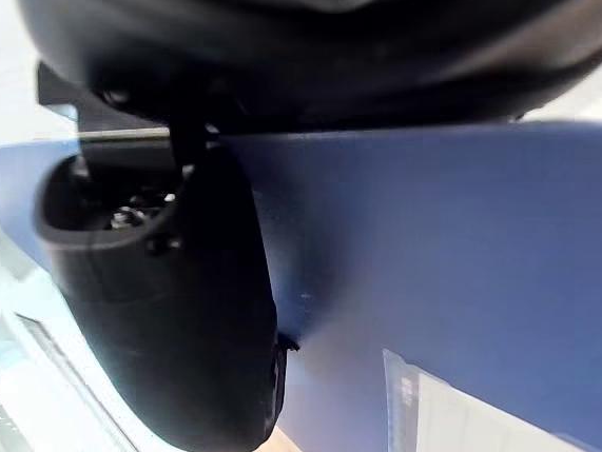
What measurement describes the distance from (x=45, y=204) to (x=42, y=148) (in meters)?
0.078

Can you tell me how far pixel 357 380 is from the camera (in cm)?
9.2

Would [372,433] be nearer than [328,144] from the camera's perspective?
No

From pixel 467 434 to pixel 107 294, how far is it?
86 mm

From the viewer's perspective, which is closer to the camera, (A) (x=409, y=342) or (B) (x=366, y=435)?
(A) (x=409, y=342)

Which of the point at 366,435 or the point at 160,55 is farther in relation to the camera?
the point at 366,435

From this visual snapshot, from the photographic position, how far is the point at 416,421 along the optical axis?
0.278 feet

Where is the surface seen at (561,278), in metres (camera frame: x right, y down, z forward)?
(0.038, 0.008, 0.045)

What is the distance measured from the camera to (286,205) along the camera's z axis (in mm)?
68

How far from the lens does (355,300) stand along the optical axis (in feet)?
0.238

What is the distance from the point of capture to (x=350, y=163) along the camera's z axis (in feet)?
0.177

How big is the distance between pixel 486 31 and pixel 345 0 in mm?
20

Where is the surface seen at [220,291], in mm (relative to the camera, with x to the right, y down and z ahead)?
(-15, 13, 61)

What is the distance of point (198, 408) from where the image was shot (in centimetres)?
6.9

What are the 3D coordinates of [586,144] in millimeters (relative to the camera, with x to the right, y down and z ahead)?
(33, -9, 36)

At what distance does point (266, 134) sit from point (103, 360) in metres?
0.055

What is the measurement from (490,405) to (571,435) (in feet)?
0.047

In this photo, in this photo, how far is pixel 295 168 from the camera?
61 millimetres

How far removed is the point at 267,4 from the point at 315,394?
0.377ft

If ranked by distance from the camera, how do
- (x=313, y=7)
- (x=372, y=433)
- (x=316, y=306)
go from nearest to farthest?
(x=313, y=7) < (x=316, y=306) < (x=372, y=433)

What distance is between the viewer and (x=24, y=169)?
0.134m

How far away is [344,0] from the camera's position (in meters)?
0.041

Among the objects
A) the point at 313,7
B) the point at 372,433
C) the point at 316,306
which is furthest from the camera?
the point at 372,433
